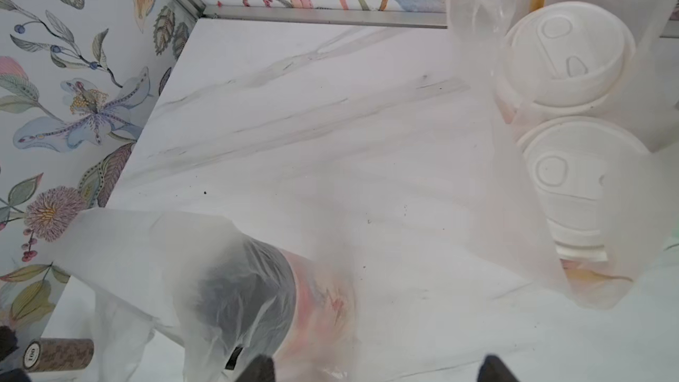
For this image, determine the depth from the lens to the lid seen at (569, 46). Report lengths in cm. Around 23.6 cm.
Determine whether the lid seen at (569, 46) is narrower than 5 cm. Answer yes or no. No.
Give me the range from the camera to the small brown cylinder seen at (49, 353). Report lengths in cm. Around 47.7 cm.
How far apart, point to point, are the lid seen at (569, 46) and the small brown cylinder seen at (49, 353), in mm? Around 688 mm.
